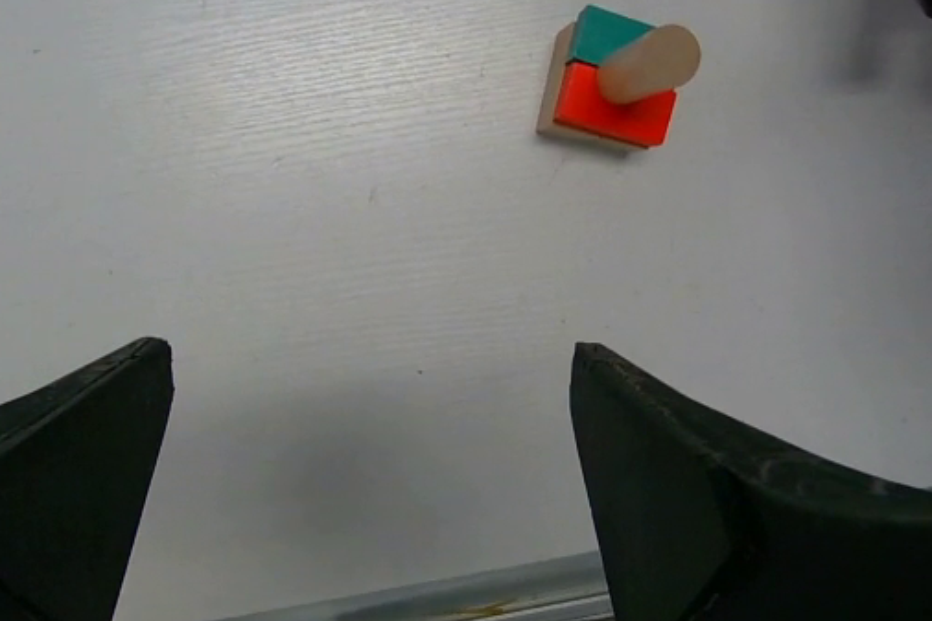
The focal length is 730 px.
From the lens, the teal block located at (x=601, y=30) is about thirty-two centimetres away.
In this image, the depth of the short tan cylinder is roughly twenty-eight centimetres.
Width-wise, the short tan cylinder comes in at two centimetres.
